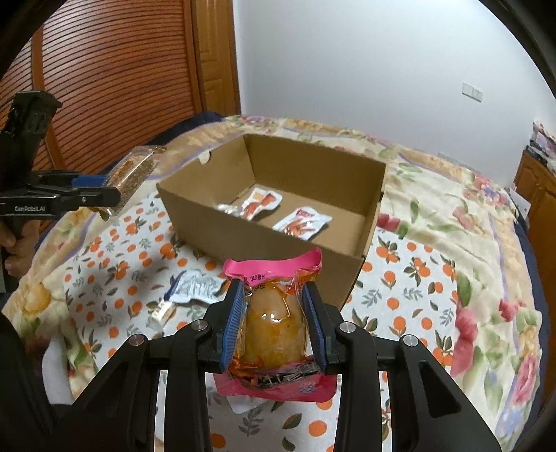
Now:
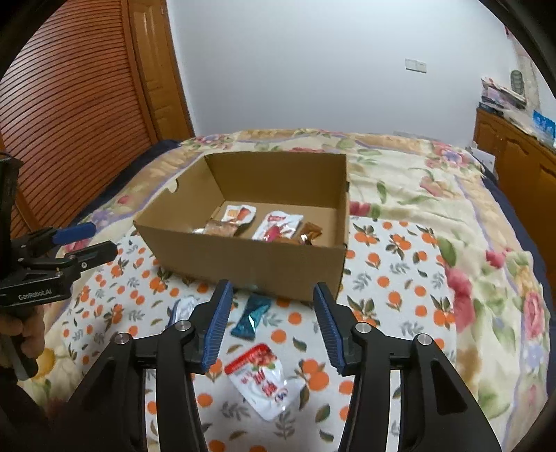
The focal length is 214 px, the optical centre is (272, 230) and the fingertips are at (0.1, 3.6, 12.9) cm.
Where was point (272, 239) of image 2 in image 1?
[290, 233]
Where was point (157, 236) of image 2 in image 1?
[177, 203]
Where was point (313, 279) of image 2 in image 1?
[323, 283]
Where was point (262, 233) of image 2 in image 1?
[284, 225]
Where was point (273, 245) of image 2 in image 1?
[290, 239]
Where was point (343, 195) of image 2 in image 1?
[374, 204]
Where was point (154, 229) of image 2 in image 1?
[175, 196]
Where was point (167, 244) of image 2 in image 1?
[185, 213]
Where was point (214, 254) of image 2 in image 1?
[230, 235]
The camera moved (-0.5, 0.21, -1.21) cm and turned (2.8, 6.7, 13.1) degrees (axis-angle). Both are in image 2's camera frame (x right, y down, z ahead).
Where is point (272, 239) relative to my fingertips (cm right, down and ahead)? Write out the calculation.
Match in image 1: (290, 233)
Lens distortion: small
Without the rotation = (290, 233) rotated by (-2.8, -6.7, -13.1) degrees = (267, 242)
Parallax in x = 267 - 272 = -5 px, too small to triangulate
Depth: about 36.8 cm
Right of the camera = (x - centre x) * depth / focal length = (272 - 272) * 36.8 / 214 = 0.0 cm
Down from the camera = (y - centre y) * depth / focal length = (239 - 230) * 36.8 / 214 = 1.5 cm
From the fingertips = (right, down, depth) - fingertips = (0.0, 1.5, 36.8) - (0.1, 3.6, 12.9) = (-0.1, -2.1, 23.9) cm
Between the fingers? no
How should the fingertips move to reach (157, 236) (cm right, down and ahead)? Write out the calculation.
Match in image 1: (177, 203)
Lens distortion: too large to triangulate
Depth: about 27.8 cm
Right of the camera: about -16.6 cm
Down from the camera: about 0.8 cm
From the fingertips = (right, down, depth) - fingertips = (-16.6, 0.8, 27.8) - (0.1, 3.6, 12.9) = (-16.7, -2.8, 14.9) cm
Between the fingers? no
